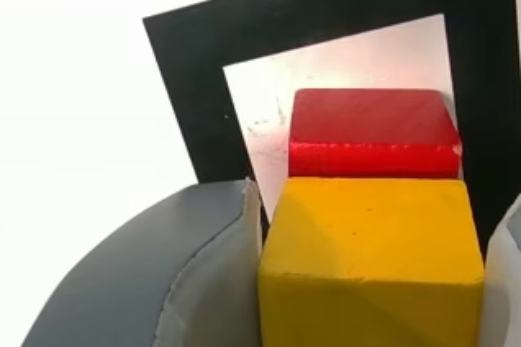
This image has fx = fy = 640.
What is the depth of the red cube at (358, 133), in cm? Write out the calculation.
Actual size ≈ 3.9 cm
Edges: (290, 133), (457, 133)
Size in the image = 457 - 290 = 167 px
Depth = focal length * actual size / size in the image = 640 * 3.9 / 167 = 14.9 cm
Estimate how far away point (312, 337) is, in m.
0.116
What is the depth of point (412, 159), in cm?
14.6
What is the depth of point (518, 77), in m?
0.174
